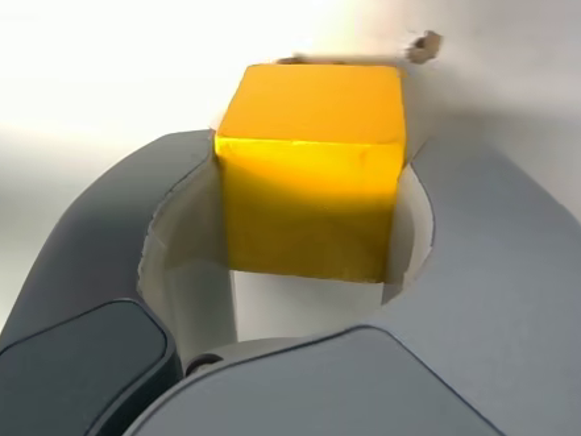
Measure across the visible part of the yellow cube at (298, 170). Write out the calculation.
Physical span ≈ 3.7 cm
Edge pixels: (219, 170), (403, 170)
Apparent span = 403 − 219 = 184 px
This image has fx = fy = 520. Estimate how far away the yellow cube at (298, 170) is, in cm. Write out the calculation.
Depth = focal length × physical span / apparent span = 520 × 3.7 / 184 = 10.5 cm
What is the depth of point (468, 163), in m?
0.09
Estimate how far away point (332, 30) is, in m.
0.15
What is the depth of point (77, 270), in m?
0.08
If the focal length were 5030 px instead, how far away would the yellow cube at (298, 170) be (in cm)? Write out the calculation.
Depth = focal length × physical span / apparent span = 5030 × 3.7 / 184 = 101.1 cm
